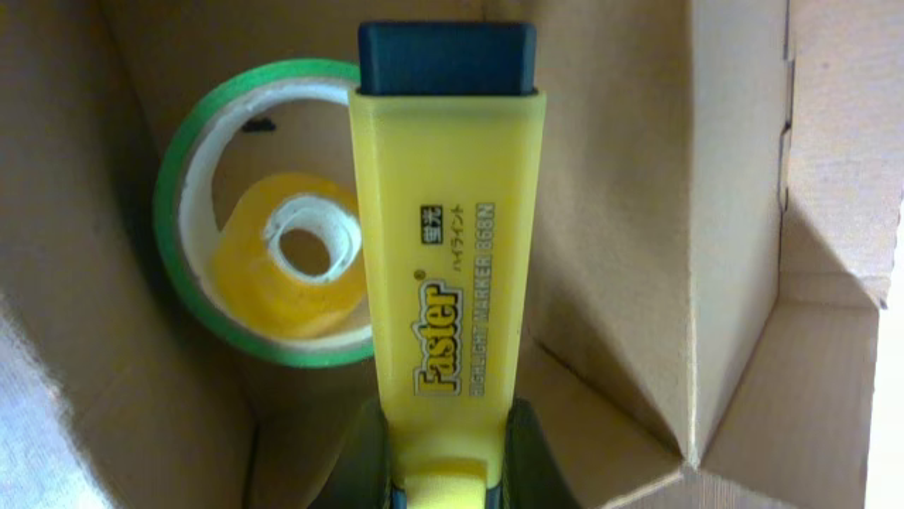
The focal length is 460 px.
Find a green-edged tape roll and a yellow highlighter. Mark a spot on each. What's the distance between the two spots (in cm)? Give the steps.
Green-edged tape roll: at (293, 79), depth ≈ 12.3 cm
Yellow highlighter: at (447, 105), depth ≈ 5.5 cm
Offset in the image plane ≈ 5.1 cm
Depth offset = 12.3 − 5.5 = 6.8 cm
Distance = √(offset in the image plane² + depth offset²) = √(5.1² + 6.8²) = 8.5 cm
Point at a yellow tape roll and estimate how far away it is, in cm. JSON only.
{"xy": [290, 303], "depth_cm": 14.8}
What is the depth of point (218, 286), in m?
0.14
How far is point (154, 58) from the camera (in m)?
0.15
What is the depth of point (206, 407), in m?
0.15
